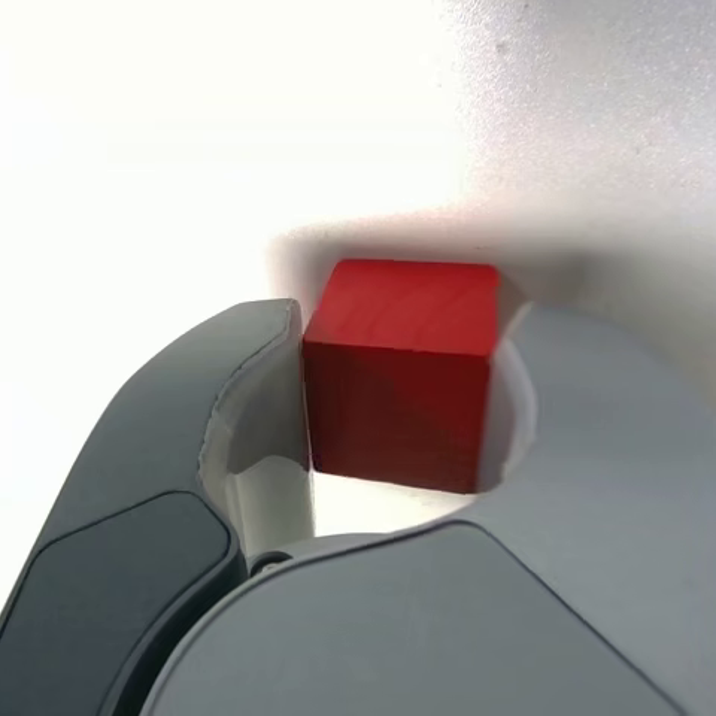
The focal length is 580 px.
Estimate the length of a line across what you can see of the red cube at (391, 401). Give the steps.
True size ≈ 5.4 cm
Edge pixels: (381, 481), (411, 261)
Size in pixels = √((411 - 381)² + (481 - 261)²) = 222 px
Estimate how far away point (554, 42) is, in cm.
11.2
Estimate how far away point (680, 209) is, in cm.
12.3
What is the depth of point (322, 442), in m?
0.128
